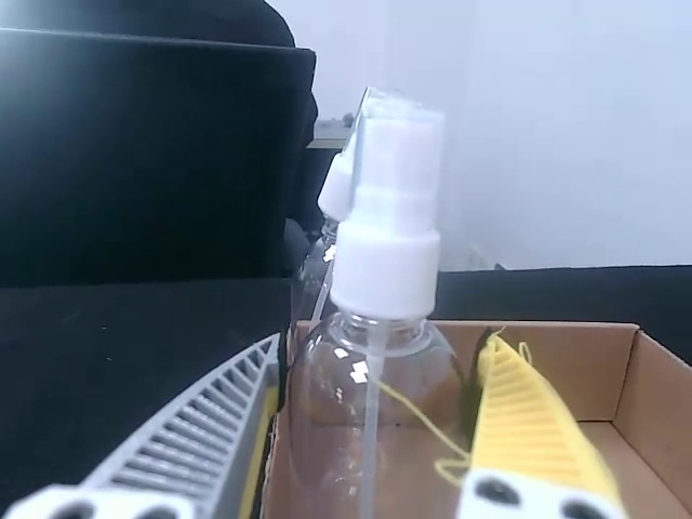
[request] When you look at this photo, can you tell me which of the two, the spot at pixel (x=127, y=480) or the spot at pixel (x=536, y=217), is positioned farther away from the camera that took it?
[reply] the spot at pixel (x=536, y=217)
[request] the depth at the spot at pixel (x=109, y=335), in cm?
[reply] about 31.2cm
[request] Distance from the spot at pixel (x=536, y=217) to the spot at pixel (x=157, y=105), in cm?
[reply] about 93.8cm
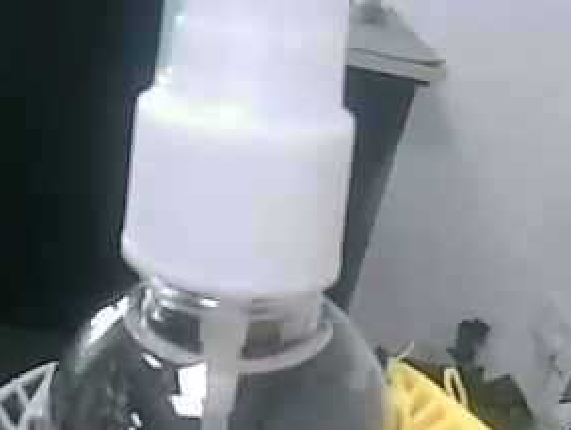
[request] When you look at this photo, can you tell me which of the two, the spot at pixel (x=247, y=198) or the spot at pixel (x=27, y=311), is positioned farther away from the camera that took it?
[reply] the spot at pixel (x=27, y=311)
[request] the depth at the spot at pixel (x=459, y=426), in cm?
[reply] about 11.4cm
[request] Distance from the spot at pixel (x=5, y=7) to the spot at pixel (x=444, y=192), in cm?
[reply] about 123.8cm
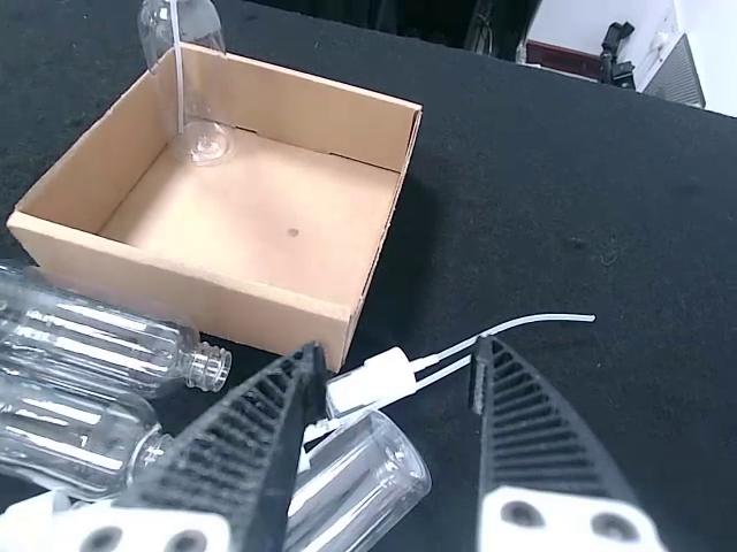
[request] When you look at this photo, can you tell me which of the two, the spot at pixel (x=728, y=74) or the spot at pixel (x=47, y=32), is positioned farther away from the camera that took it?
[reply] the spot at pixel (x=728, y=74)
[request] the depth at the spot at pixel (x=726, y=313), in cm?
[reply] about 29.0cm
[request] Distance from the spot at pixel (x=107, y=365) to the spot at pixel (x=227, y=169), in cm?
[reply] about 13.6cm
